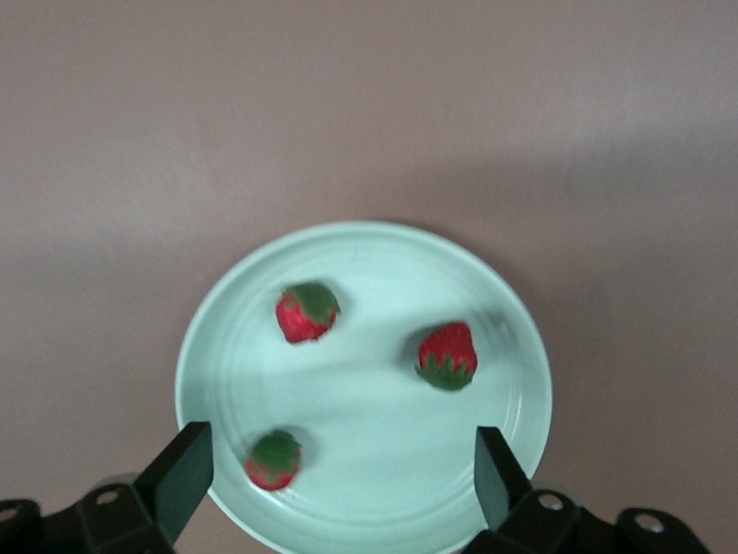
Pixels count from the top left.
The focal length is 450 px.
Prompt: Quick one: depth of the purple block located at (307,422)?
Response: Not in the image.

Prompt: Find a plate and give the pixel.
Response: (198,345)

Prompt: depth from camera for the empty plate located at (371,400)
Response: Not in the image.

